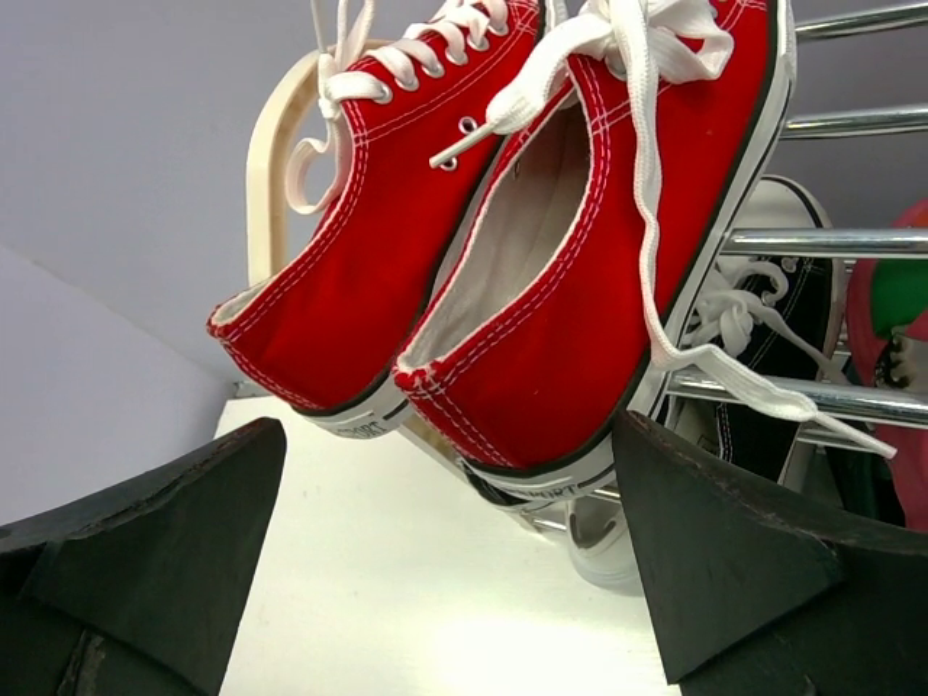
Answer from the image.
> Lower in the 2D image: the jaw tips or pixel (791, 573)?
pixel (791, 573)
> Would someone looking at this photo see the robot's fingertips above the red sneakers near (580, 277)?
no
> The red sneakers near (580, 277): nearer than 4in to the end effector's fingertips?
yes
